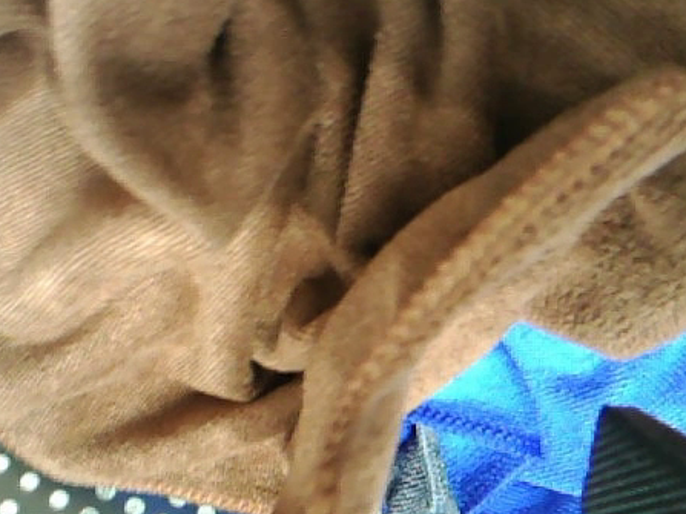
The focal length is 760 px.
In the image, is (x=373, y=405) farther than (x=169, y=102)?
No

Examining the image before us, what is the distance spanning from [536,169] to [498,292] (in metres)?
0.048

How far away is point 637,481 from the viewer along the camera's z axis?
0.109 m

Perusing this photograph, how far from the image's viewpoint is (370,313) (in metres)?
0.107

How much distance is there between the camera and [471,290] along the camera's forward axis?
0.317 feet

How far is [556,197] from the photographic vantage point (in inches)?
3.78

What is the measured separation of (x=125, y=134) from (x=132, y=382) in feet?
0.304

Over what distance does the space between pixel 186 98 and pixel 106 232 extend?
4.2cm

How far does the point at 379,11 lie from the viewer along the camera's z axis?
14.1 cm

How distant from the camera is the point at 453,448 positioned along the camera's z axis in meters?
0.218

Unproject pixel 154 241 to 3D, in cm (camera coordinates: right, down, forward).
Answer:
(-4.0, -0.3, 15.7)

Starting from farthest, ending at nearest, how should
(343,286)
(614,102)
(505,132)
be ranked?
(343,286)
(505,132)
(614,102)

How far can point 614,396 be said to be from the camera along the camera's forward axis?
0.178m

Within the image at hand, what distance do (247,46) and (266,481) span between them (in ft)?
0.407

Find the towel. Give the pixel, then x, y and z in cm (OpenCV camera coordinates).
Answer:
(105, 237), at (-5.2, -0.4, 16.3)

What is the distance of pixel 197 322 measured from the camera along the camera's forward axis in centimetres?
18.8

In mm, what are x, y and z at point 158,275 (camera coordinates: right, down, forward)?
(-44, 4, 177)

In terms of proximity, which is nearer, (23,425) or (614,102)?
(614,102)

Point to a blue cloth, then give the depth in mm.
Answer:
(548, 438), 199 mm
